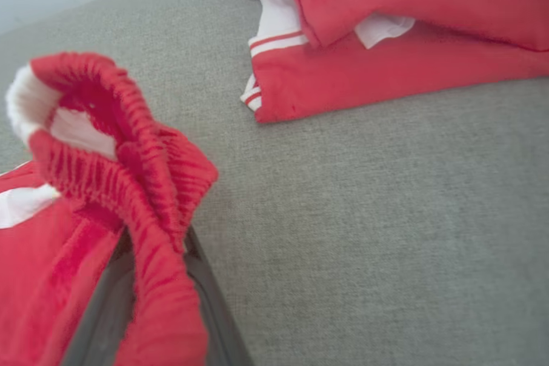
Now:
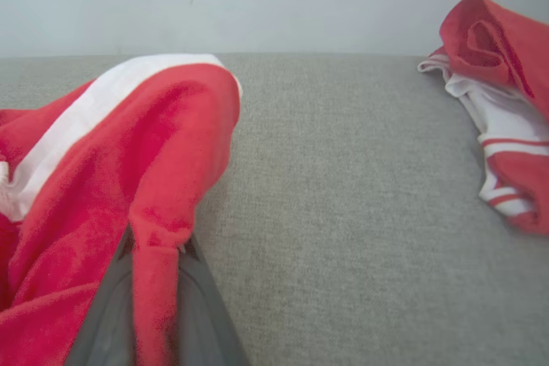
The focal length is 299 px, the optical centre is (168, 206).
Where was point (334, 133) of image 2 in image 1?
[145, 69]
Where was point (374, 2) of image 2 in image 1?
out of view
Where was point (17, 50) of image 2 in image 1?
out of view
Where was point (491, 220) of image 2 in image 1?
[246, 118]
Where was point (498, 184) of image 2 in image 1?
[254, 84]
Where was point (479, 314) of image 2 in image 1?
[217, 198]
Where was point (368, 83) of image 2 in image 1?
[187, 4]
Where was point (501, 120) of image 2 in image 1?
[271, 18]
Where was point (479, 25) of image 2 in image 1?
out of view
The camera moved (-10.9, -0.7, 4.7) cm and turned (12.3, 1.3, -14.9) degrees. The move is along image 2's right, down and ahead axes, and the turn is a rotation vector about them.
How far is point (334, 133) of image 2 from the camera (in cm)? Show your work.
Same point in image 1: (145, 69)
Lens distortion: small
Without the rotation = (145, 69) rotated by (-12.3, -1.3, 14.9) degrees = (166, 138)
Disparity in x = 166 − 334 = -168 px
Pixels from centre = 166 − 168 = -2 px
Depth = (focal length × move right − pixels from centre × move ahead) / disparity = (299 × (-10.9) − (-2) × 4.7) / (-168) = (-3259.1 − (-9.4)) / (-168) = -3249.7 / (-168) = 19.3 cm
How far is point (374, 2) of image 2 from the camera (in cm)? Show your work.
Same point in image 1: out of view, so can't triangulate
Estimated depth ≈ 34.8 cm
